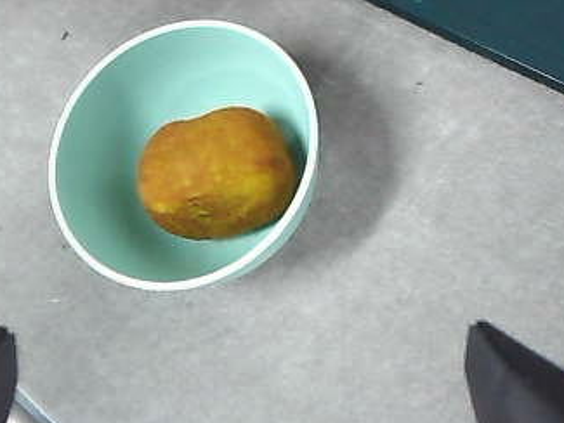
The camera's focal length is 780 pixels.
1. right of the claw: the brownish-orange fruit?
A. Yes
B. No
B
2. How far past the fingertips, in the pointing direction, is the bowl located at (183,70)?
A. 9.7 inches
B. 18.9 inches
A
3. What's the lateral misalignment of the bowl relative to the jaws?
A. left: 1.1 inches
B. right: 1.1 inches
A
